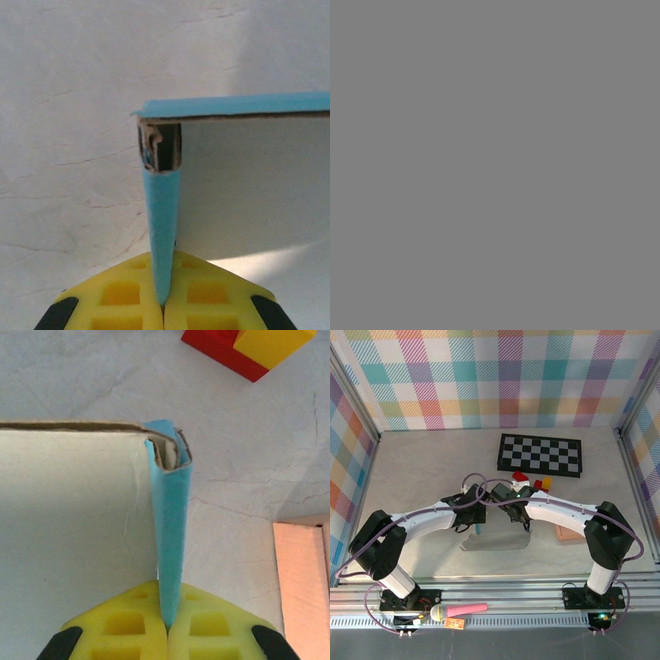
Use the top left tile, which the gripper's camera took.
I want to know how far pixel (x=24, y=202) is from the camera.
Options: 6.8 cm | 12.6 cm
12.6 cm
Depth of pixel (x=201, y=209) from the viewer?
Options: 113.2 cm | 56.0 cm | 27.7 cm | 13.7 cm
13.7 cm
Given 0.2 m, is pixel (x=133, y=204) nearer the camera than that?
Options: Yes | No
Yes
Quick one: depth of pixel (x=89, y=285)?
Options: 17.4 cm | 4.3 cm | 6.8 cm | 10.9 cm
6.8 cm
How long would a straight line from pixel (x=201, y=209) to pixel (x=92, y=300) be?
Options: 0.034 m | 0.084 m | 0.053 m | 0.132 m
0.084 m
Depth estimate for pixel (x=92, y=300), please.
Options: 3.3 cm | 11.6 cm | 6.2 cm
6.2 cm
